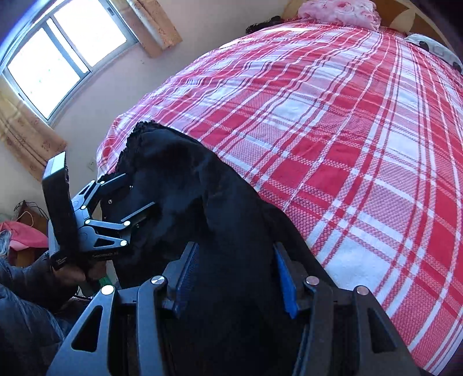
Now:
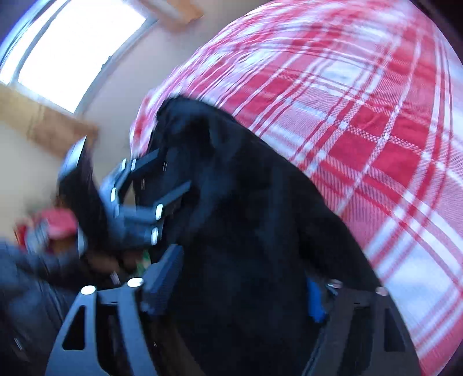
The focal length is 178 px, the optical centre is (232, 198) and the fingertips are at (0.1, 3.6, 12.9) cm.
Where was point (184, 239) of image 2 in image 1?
[148, 248]
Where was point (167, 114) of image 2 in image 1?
[141, 137]
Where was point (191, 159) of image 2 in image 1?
[158, 180]
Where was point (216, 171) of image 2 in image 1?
[180, 190]
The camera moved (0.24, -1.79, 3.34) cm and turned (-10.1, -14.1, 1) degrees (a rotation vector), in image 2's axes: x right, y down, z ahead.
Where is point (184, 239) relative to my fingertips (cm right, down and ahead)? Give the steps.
Same point in image 1: (148, 248)
Lens distortion: too large to triangulate
Estimated depth ≈ 14.8 cm
Right of the camera ≈ -4.2 cm
Down from the camera ≈ 3.6 cm
Offset = (right, down, depth) − fingertips = (-4.2, 3.6, 14.8) − (0.1, 3.6, 12.9) = (-4.3, 0.0, 1.9) cm
Would the fingertips close on that exact spot? no
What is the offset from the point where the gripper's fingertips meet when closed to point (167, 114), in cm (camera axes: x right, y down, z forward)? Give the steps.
Same point in image 1: (141, 137)
Lens distortion: too large to triangulate
Estimated depth ≈ 23.4 cm
Right of the camera ≈ -9.8 cm
Down from the camera ≈ -12.8 cm
Offset = (right, down, depth) − fingertips = (-9.8, -12.8, 23.4) − (0.1, 3.6, 12.9) = (-9.9, -16.4, 10.5) cm
Would the fingertips close on that exact spot? no
